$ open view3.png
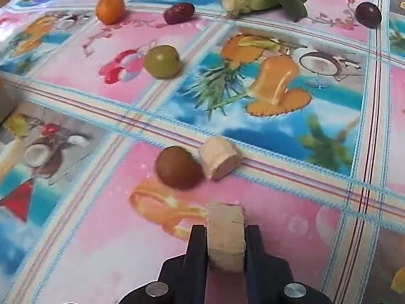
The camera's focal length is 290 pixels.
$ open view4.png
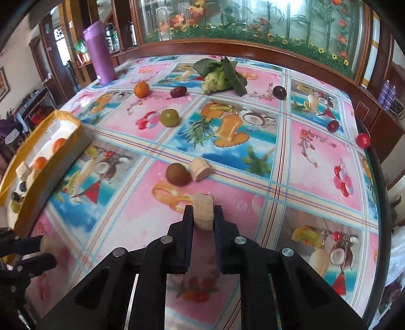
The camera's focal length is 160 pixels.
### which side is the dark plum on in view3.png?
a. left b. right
b. right

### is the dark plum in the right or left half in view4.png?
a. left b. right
b. right

